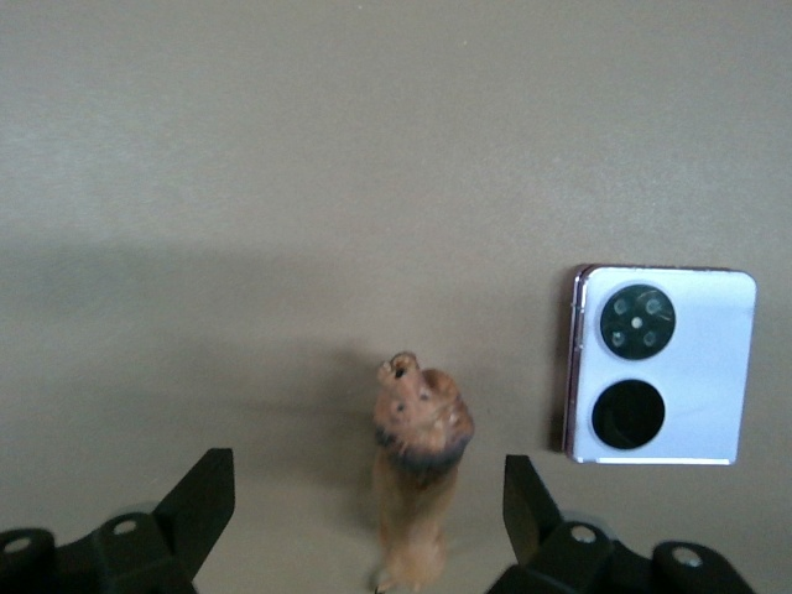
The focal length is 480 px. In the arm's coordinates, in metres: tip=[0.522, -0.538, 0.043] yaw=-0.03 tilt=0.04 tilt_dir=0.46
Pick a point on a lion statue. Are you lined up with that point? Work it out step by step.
Lion statue: pixel (416, 478)
Where the gripper would land: (370, 473)
Offset right in the picture ≈ 0.016 m
Offset up in the picture ≈ 0.008 m
Picture right, in the arm's axes = (cos(yaw), sin(yaw)) = (cos(-0.03), sin(-0.03)) = (1.000, -0.030)
Picture up, in the arm's axes = (-sin(yaw), cos(yaw)) = (0.030, 1.000)
Move = offset right × picture right + offset up × picture up = 0.016 × (1.000, -0.030) + 0.008 × (0.030, 1.000) = (0.016, 0.008) m
Goal = tip + move = (0.522, -0.538) + (0.016, 0.008) = (0.538, -0.530) m
Length of the move = √(0.016² + 0.008²) = 0.018 m
Lined up (within 0.02 m)? 0.018 < 0.02, so yes
